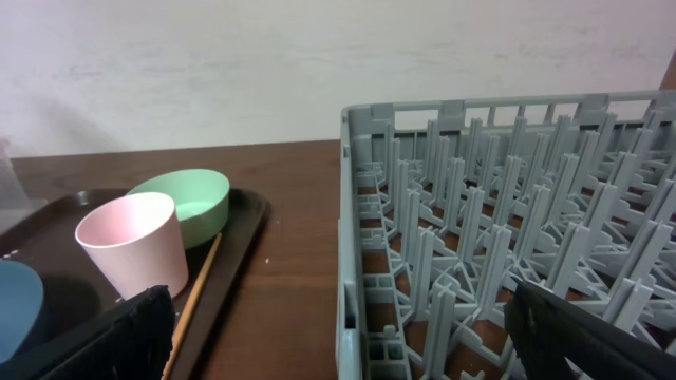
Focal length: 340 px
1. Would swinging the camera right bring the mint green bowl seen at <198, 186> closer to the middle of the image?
no
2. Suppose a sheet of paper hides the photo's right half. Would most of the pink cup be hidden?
no
